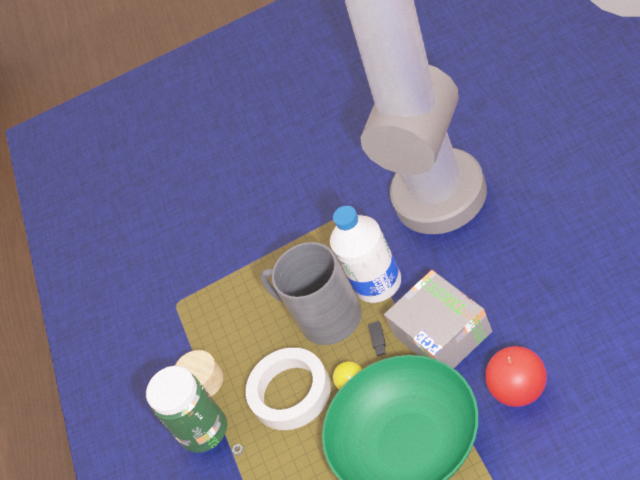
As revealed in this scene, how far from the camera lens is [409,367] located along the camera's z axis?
5.111ft

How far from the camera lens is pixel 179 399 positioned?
1535 millimetres

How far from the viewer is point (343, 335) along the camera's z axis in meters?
1.649

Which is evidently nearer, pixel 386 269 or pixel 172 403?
pixel 172 403

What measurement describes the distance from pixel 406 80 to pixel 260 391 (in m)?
0.447

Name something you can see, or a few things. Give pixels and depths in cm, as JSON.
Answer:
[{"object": "bowl", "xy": [401, 422], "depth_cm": 154.9}, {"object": "jar", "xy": [186, 409], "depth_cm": 154.4}]

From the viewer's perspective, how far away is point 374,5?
4.618 feet

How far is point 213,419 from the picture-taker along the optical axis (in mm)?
1589

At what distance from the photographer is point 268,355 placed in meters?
1.649

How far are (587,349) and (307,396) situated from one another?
0.354 metres

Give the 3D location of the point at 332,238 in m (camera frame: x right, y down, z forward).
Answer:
(0.016, -0.002, 1.615)

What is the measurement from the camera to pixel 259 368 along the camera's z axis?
5.383 ft

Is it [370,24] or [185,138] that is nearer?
[370,24]

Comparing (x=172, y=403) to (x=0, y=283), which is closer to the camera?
(x=172, y=403)

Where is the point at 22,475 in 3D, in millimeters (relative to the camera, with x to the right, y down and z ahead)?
(-659, 521, 2772)

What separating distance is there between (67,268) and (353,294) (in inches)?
19.46

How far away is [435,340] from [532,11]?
62.3 centimetres

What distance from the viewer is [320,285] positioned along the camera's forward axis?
5.561 feet
